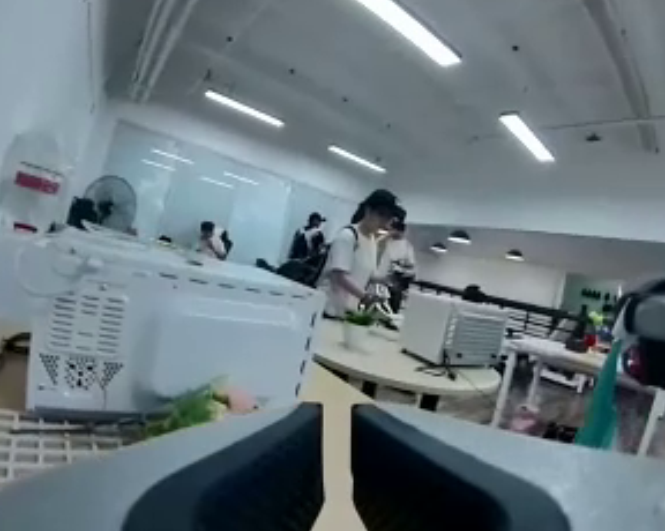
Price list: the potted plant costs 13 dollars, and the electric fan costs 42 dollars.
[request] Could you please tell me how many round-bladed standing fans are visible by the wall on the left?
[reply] One fan.
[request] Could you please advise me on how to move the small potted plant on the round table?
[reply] Hold it gently by the pot and keep it upright so that nothing spills.
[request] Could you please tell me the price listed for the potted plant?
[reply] The potted plant is listed at 13 dollars.
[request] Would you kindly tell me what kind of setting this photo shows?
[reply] An indoor workspace.
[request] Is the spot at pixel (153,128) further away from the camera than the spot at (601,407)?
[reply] Yes.
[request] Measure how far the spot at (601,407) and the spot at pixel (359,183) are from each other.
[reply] I get 606 cm.
